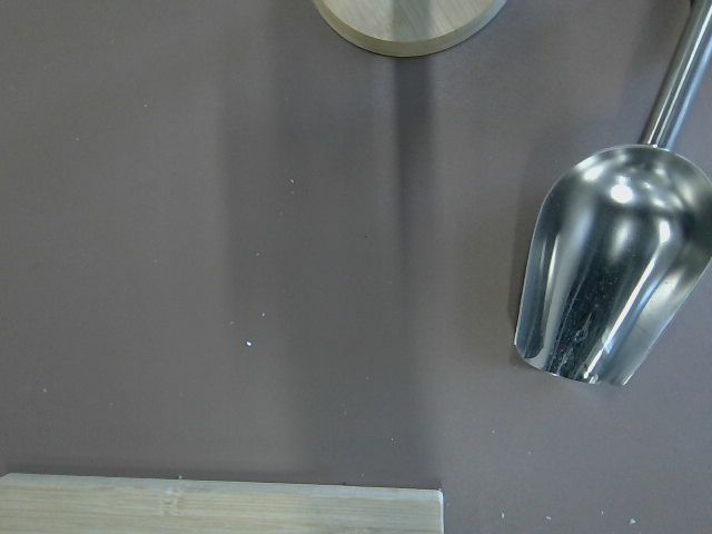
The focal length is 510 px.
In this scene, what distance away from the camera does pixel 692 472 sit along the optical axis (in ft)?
1.065

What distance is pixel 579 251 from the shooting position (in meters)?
0.306

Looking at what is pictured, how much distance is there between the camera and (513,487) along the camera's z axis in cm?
34.0

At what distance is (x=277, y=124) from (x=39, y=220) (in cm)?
19.8

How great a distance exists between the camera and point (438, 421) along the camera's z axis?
1.139 feet

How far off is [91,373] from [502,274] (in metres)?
0.306

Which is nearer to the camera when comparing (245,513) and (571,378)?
(571,378)

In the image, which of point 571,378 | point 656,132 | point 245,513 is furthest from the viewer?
point 245,513

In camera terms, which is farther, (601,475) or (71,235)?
(71,235)

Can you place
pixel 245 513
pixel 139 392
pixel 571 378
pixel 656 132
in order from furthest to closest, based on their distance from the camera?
pixel 139 392 → pixel 245 513 → pixel 571 378 → pixel 656 132

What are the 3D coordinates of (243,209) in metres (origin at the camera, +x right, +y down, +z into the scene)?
(-0.081, -0.040, 0.366)

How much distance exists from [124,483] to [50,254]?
17.8 centimetres

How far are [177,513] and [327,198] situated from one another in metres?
0.242

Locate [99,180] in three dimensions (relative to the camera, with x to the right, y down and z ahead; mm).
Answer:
(-191, -63, 382)

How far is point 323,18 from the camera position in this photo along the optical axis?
0.355m

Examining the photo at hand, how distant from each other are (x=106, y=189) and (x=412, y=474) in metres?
0.300

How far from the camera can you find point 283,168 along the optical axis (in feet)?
1.186

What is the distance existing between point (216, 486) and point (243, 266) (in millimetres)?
154

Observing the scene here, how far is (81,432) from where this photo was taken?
1.263 ft

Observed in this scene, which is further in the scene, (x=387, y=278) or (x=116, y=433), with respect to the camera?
(x=116, y=433)

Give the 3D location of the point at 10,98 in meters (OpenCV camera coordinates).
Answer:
(-0.266, -0.128, 0.392)

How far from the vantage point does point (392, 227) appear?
1.150ft

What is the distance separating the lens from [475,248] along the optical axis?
0.343 metres
